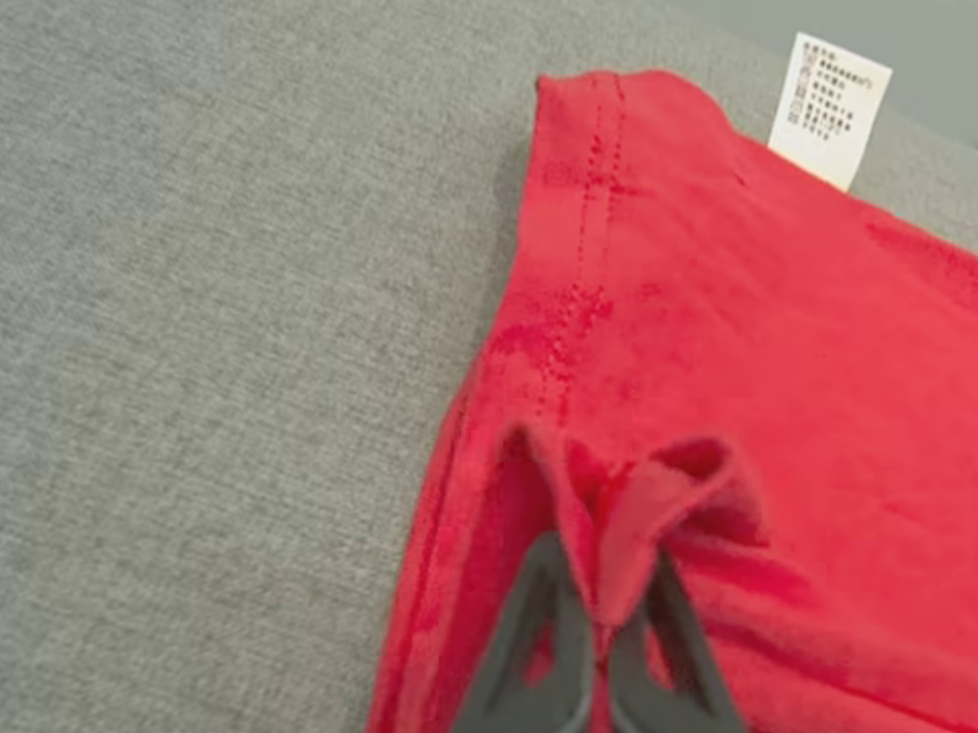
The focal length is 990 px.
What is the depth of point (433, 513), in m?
0.154
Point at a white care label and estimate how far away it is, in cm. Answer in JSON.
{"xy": [833, 81], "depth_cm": 22.9}
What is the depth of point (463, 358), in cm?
17.6
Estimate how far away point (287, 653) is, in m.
0.138
